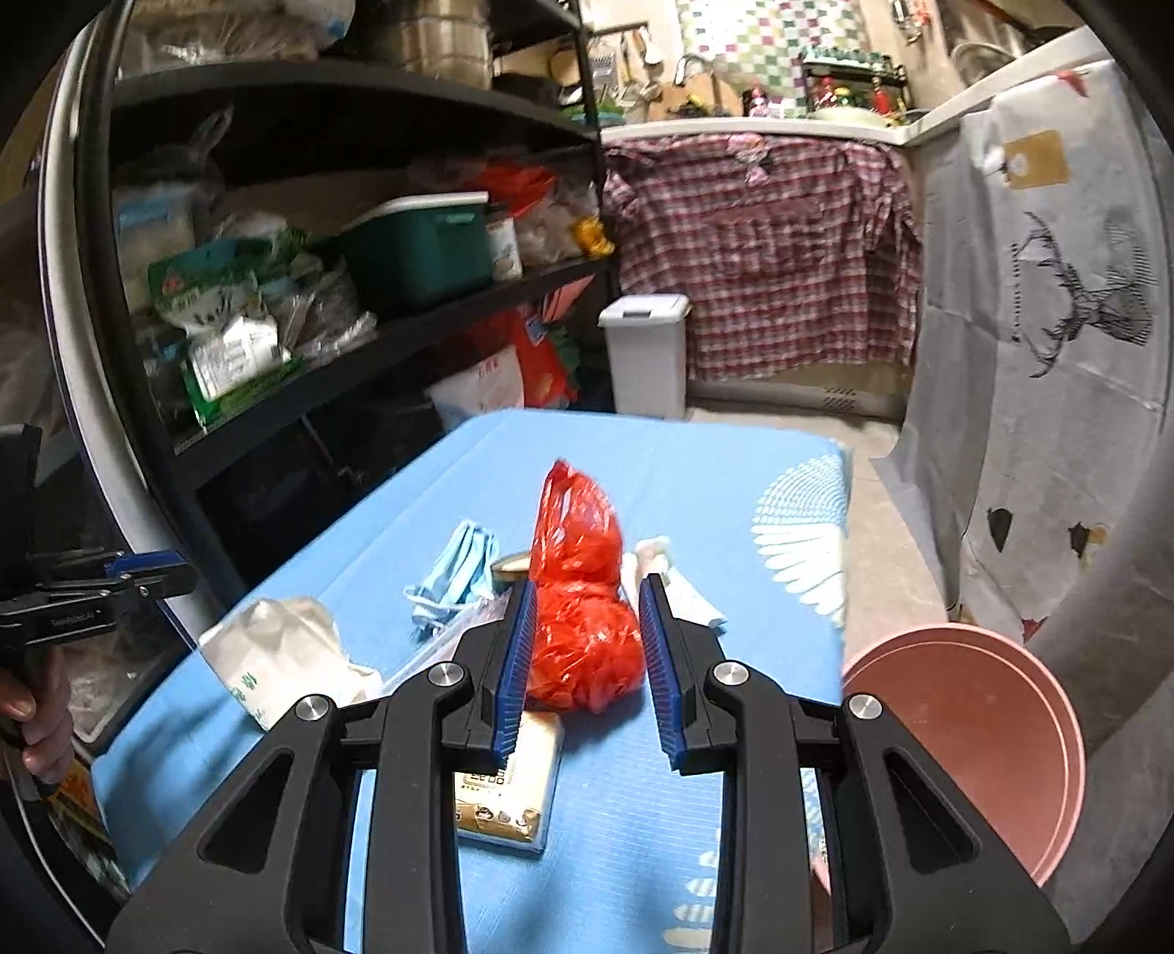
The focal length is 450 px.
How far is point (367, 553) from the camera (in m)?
0.378
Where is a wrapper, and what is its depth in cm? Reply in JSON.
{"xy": [287, 652], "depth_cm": 23.5}
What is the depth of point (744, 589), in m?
0.295
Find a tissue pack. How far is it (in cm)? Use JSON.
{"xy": [507, 786], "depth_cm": 16.9}
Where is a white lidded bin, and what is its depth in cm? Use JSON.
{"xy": [646, 352], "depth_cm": 103.1}
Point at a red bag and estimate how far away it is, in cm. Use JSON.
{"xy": [579, 601], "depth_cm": 22.4}
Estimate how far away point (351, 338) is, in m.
0.495
